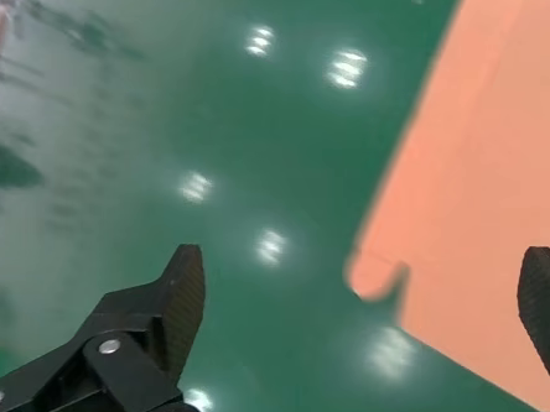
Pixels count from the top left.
1. i need the depth for the spot at (152, 340)
No need to be exact. Tell me briefly.
About 12cm.
2. Check which of the spot at (510, 371) and the spot at (112, 381) is farther from the camera. Tell me briefly.
The spot at (510, 371) is deeper.
3. Range to the spot at (32, 410)? No need to be exact. Tell me briefly.
About 10cm.
4. Compute the norm of the vector from the spot at (508, 296) to the spot at (152, 340). No need to be exact. Tell me briefly.
They're about 30cm apart.
5. From the camera, how far is the spot at (508, 296)? No need to be exact. Tell me briefly.
It's 35cm away.
6. distance from the spot at (112, 381) to the spot at (510, 371)? No need to be exact. Tell me briefly.
Close to 31cm.
